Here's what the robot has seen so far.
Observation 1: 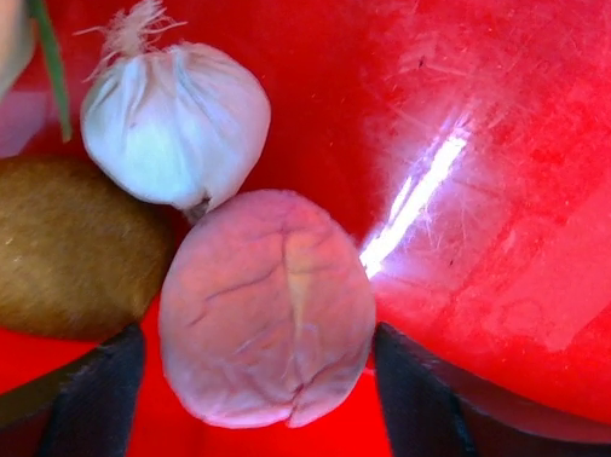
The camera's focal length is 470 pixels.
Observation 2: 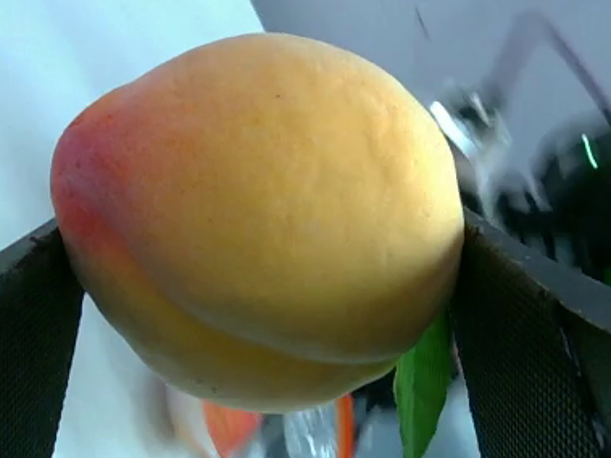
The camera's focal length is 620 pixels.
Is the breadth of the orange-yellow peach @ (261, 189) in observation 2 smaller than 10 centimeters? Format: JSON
{"result": true}

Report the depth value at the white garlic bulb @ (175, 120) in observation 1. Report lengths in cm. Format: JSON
{"result_cm": 11.1}

